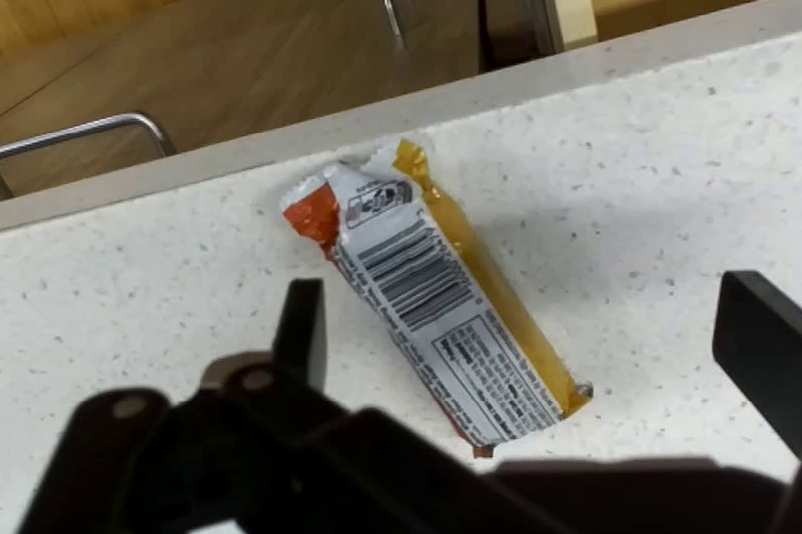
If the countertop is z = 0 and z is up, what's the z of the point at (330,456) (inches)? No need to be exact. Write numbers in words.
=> six inches
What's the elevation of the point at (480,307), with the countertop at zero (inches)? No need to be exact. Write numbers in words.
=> one inch
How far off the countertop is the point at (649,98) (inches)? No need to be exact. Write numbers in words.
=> zero inches
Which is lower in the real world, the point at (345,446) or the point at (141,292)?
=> the point at (141,292)
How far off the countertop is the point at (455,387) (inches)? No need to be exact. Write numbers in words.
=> one inch
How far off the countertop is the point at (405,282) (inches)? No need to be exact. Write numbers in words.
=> one inch
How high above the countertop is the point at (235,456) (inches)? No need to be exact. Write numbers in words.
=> five inches
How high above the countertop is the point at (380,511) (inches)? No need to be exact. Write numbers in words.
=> six inches
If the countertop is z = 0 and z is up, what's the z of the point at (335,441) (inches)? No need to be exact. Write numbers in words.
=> six inches
